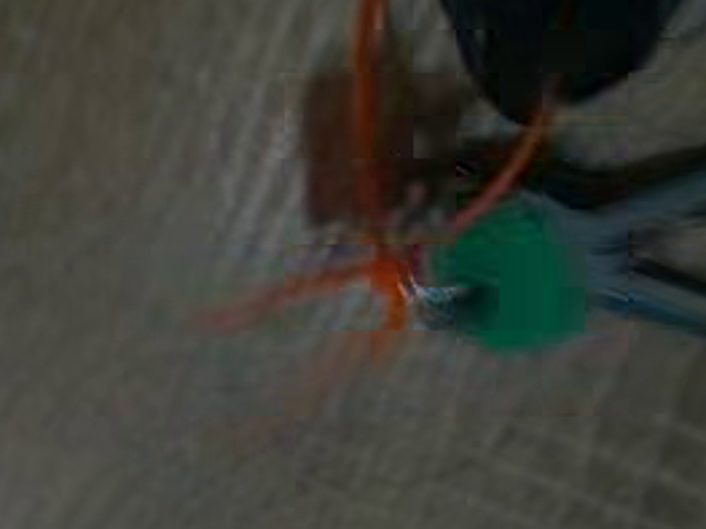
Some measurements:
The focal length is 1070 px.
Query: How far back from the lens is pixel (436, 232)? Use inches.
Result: 4.8
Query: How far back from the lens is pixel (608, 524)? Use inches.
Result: 5.8
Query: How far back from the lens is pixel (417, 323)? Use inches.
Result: 5.2
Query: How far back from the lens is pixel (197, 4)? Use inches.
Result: 4.5
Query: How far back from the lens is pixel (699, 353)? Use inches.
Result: 5.1
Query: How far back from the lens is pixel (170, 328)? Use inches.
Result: 5.4
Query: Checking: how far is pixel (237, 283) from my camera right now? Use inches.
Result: 5.2
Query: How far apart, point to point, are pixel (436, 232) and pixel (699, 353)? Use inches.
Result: 1.5
